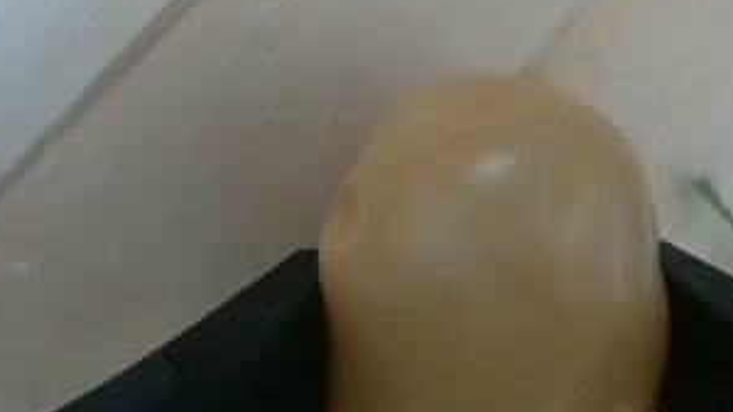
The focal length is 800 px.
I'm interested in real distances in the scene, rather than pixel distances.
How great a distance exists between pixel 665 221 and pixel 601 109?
0.072 feet

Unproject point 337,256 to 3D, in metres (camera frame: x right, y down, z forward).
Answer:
(-0.003, 0.006, 0.093)

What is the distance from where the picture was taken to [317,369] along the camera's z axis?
9.7cm

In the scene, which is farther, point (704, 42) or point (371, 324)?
point (704, 42)

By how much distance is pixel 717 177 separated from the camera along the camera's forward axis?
0.129 meters

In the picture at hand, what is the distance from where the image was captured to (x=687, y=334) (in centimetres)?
8.9

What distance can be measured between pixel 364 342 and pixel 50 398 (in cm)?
4.7

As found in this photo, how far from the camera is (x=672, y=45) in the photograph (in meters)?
0.124

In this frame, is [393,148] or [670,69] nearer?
[393,148]

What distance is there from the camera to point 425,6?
0.374 ft

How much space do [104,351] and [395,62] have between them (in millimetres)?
57

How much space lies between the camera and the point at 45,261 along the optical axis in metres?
0.107

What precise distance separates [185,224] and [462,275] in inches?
1.68

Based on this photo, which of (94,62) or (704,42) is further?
(704,42)

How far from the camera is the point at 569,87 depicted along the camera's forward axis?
0.396 ft

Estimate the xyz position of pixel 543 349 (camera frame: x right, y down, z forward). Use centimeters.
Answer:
(1.9, 1.6, 8.7)

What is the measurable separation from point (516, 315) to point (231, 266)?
0.143 ft

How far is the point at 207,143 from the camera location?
11.0 centimetres

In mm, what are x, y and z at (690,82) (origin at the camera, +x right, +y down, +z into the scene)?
(53, -20, 126)

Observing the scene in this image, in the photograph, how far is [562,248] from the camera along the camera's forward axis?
87 mm

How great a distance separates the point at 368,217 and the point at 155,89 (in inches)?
1.45
